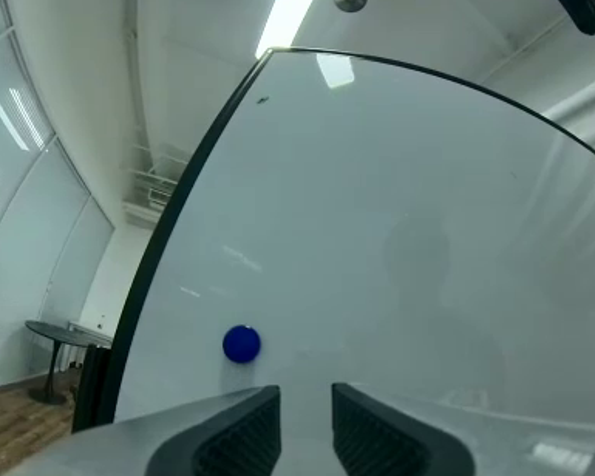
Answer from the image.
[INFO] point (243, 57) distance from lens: 1.84 metres
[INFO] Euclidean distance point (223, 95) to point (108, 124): 1.41 metres
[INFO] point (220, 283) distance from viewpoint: 0.20 metres
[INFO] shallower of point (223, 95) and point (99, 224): point (223, 95)
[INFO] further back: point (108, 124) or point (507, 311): point (108, 124)
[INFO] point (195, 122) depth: 2.53 metres
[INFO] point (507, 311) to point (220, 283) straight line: 0.28 metres
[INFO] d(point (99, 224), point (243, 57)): 2.87 metres
